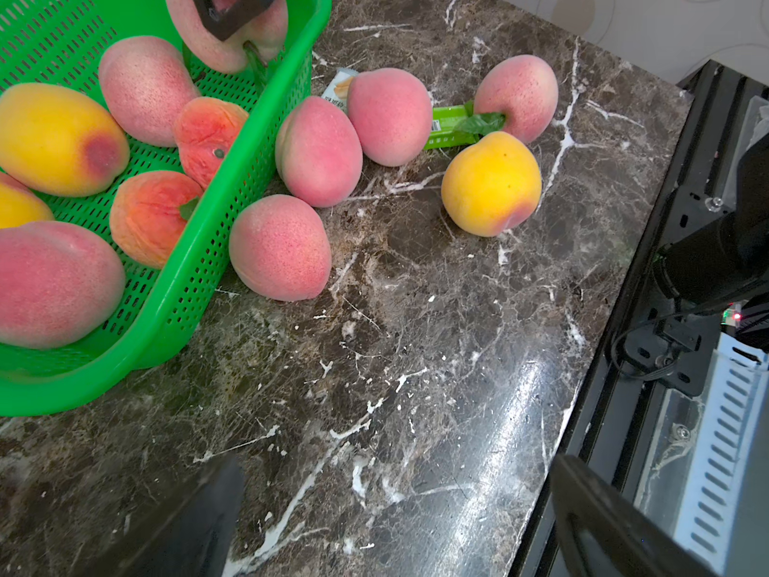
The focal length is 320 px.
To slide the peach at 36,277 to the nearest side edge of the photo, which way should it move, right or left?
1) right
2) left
2
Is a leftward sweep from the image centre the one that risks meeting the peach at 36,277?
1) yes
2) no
1
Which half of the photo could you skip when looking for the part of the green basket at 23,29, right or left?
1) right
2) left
1
